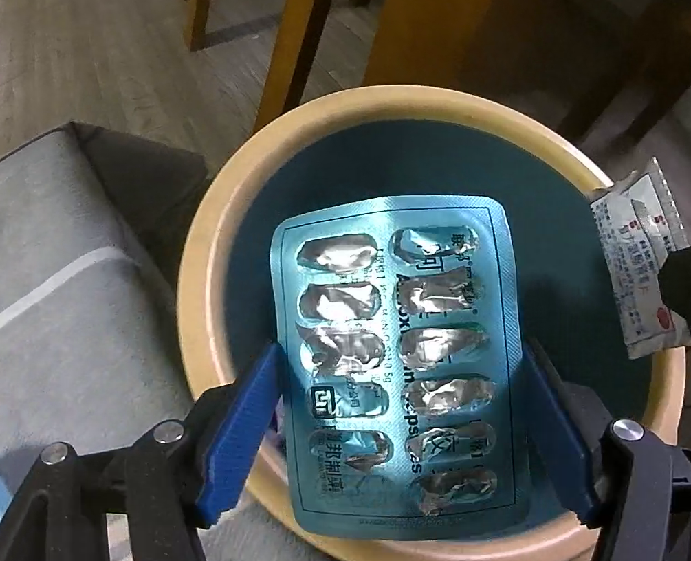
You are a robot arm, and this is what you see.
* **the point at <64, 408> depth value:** 15.3cm
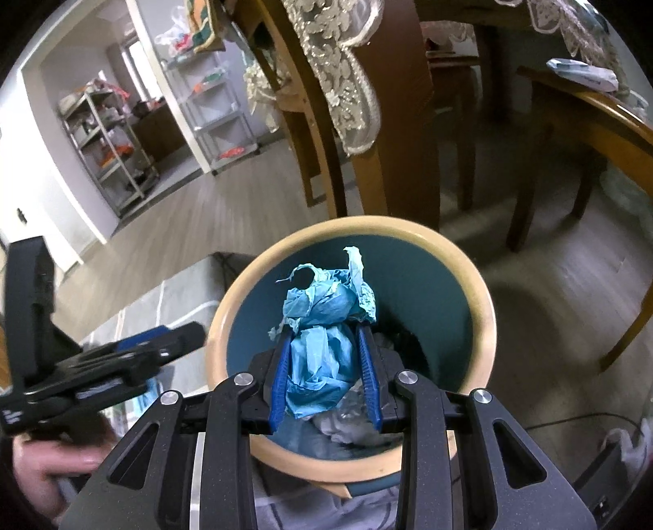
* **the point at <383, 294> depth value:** 34.4cm
